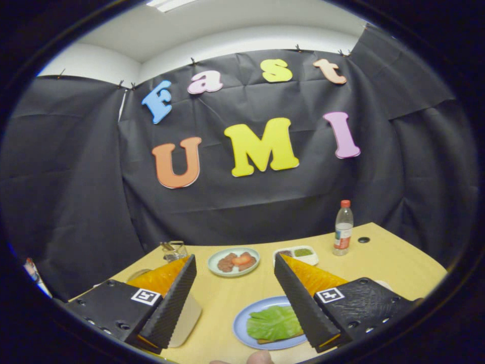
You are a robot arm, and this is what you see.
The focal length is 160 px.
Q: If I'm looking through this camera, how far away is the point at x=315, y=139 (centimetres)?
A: 80.5 cm
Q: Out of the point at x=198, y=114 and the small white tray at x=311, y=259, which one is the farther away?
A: the point at x=198, y=114
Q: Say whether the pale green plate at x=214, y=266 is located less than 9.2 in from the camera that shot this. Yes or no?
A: no
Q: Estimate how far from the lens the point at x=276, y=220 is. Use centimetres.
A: 83.1 cm
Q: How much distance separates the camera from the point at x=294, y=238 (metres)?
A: 0.823 m
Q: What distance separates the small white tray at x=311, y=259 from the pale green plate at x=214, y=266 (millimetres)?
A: 352 mm
